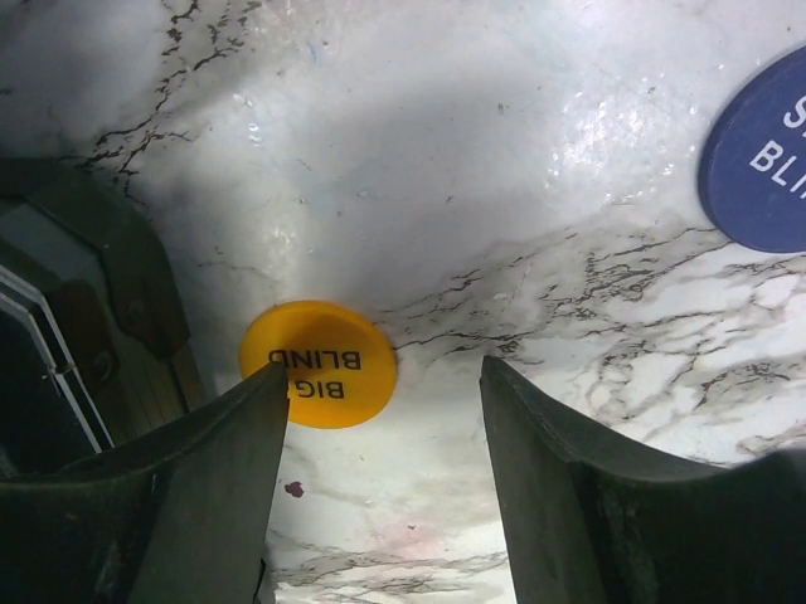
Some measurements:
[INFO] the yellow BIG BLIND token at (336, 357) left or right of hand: left
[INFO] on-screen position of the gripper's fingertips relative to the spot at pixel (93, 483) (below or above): above
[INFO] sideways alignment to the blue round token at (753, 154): right by 8.4 cm
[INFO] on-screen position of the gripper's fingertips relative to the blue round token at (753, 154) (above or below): below
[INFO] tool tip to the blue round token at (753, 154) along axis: 1.5 cm
